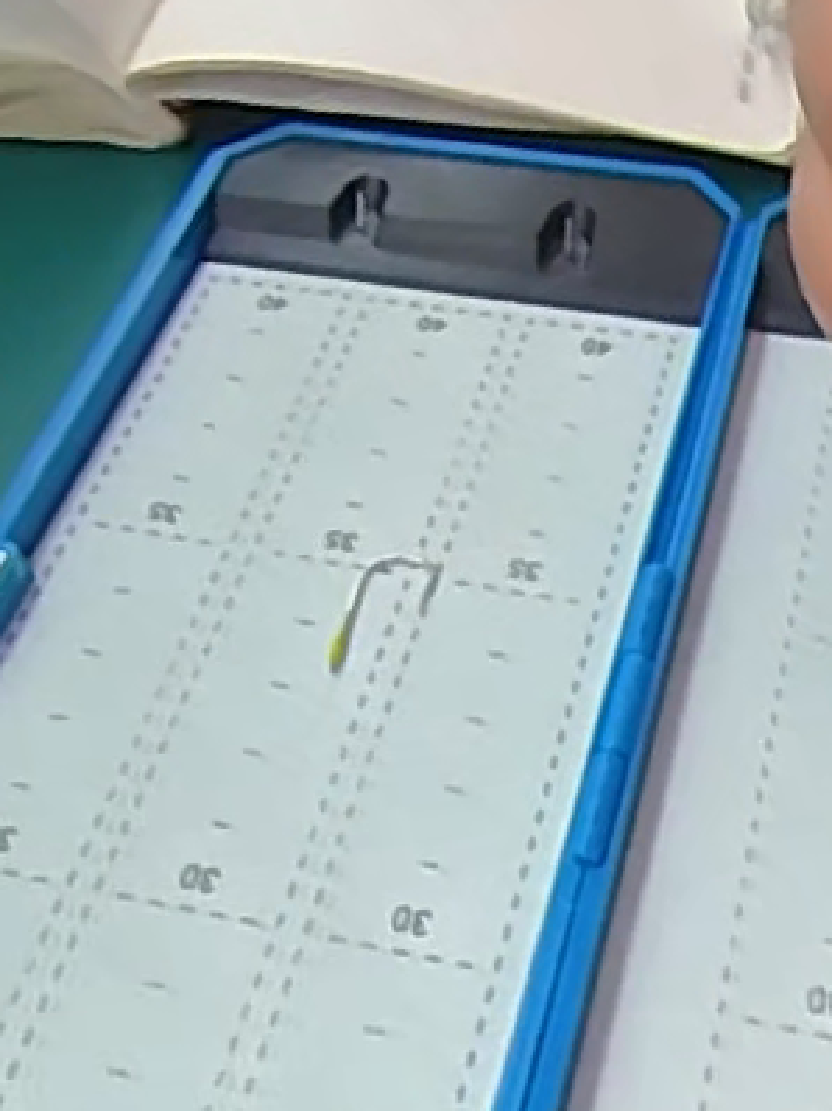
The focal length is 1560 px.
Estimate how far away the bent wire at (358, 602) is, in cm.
20.2
